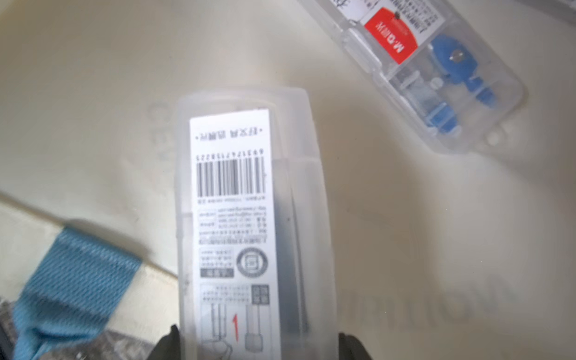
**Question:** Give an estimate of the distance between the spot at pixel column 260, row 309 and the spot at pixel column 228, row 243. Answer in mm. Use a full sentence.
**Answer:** Measured point to point, the spot at pixel column 260, row 309 and the spot at pixel column 228, row 243 are 18 millimeters apart.

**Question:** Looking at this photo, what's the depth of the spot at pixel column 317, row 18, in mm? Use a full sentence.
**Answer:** The camera is separated from the spot at pixel column 317, row 18 by 148 millimeters.

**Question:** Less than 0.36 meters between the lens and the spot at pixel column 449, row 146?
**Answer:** Yes

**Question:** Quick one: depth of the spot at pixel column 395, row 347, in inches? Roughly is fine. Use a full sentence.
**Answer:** The spot at pixel column 395, row 347 is at a depth of 7 inches.

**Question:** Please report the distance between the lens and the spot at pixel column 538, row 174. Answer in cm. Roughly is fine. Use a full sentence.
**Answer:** In this image, the depth of the spot at pixel column 538, row 174 is roughly 16 centimeters.

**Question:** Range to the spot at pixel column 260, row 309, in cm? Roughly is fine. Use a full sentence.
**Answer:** In this image, the depth of the spot at pixel column 260, row 309 is roughly 8 centimeters.

